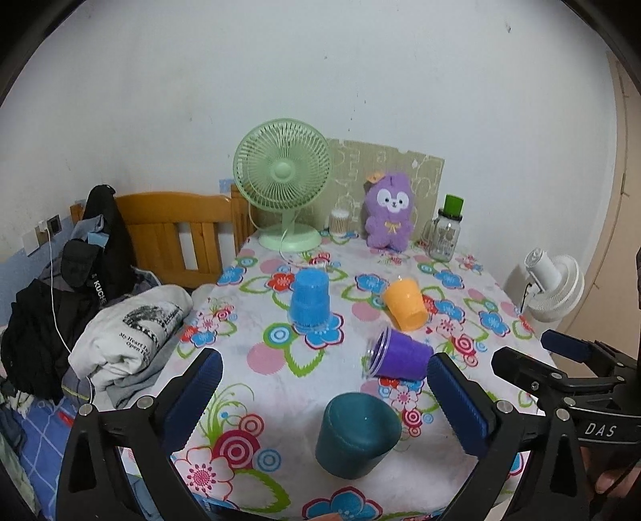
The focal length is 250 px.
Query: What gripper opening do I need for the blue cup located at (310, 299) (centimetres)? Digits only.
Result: 5.9
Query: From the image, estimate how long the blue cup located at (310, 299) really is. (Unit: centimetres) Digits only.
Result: 9.6
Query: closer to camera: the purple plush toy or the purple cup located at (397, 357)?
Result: purple cup
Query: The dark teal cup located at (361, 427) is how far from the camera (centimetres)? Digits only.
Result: 16.2
